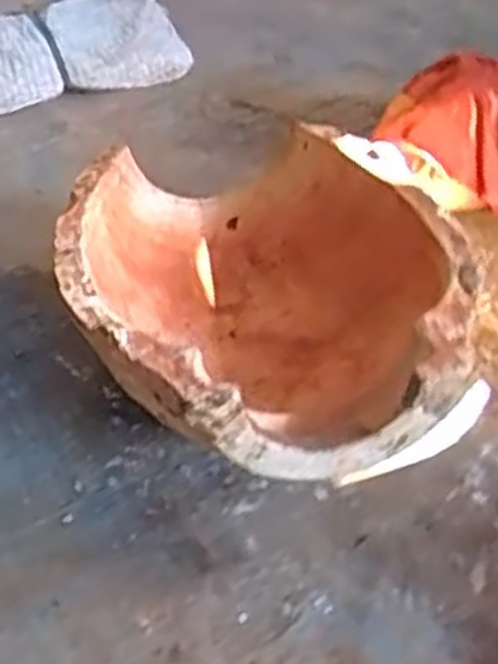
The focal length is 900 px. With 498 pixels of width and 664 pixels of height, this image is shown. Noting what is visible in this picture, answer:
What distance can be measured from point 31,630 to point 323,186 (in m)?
0.417

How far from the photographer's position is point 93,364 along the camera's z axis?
0.738m

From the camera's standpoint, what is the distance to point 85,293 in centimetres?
58.7

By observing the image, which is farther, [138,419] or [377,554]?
[138,419]

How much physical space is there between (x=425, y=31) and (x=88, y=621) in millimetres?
870

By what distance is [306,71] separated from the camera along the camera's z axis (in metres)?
1.104

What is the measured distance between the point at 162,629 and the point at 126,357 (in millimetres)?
178

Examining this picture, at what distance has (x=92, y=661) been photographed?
0.570 meters

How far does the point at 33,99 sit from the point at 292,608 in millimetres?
651

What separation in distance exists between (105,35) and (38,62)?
0.099 meters

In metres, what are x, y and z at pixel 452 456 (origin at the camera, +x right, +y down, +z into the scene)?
(0.152, 0.092, 0.675)

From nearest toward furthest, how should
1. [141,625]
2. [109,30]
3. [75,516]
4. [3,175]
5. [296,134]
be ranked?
1. [141,625]
2. [75,516]
3. [296,134]
4. [3,175]
5. [109,30]

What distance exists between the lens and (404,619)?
1.936 feet

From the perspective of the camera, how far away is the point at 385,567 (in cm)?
61.5

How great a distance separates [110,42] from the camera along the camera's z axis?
3.482ft

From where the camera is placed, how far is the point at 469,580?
610mm

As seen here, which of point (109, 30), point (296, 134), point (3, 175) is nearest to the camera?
point (296, 134)

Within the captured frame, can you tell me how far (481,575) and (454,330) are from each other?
0.558 ft

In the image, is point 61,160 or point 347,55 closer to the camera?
point 61,160

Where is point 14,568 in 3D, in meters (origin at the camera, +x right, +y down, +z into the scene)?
(-0.156, 0.157, 0.612)

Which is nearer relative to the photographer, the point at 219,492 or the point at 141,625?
the point at 141,625

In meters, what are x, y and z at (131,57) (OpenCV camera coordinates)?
(-0.139, -0.327, 1.049)

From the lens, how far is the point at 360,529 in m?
0.636
